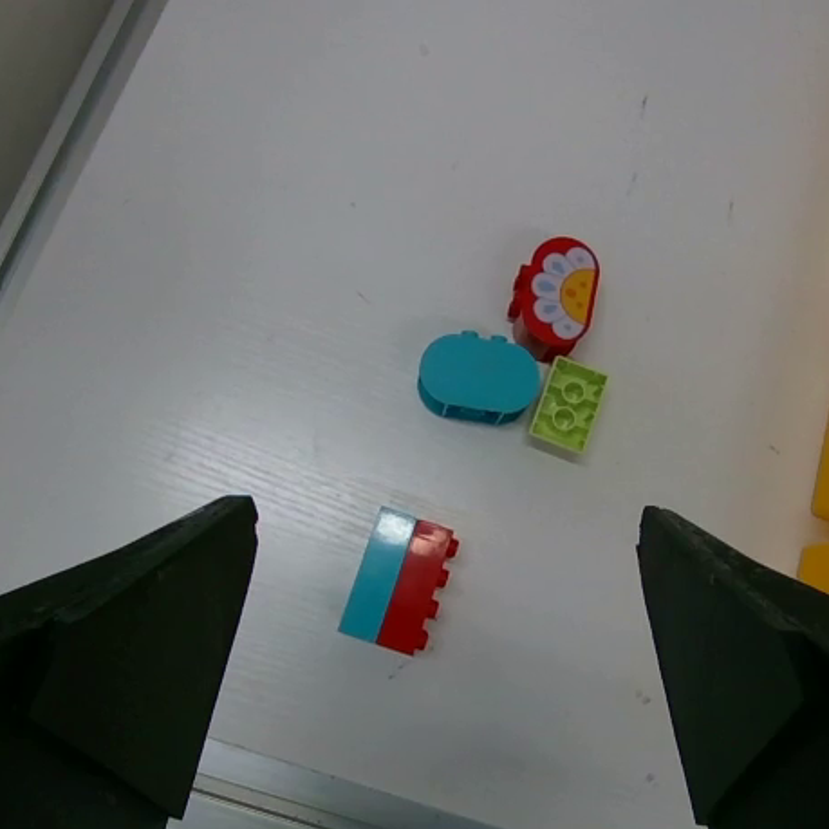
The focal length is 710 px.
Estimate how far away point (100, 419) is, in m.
0.375
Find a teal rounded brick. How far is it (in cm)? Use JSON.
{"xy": [475, 376], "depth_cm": 36.9}
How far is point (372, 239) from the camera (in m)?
0.411
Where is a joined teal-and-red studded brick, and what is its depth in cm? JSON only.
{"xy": [398, 580], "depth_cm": 34.4}
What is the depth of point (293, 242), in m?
0.405
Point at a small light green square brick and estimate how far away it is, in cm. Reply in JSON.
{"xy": [569, 401], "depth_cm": 38.1}
